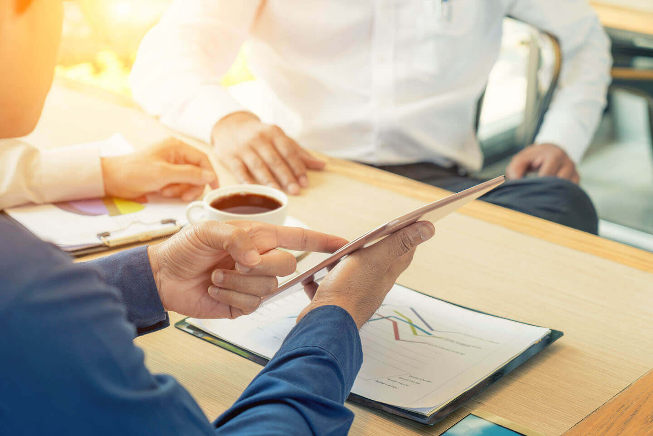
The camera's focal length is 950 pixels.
- Please, the length of the white coffee cup at <221, 215> in centimetres? Leave out the unit.
= 11
- Okay, the clipboard at <394, 409> versus the white coffee cup at <221, 215>: which one's closer to the camera?
= clipboard
- What's the span of the clipboard at <394, 409> along its longest direction in centimetres? Leave out the unit.
= 34
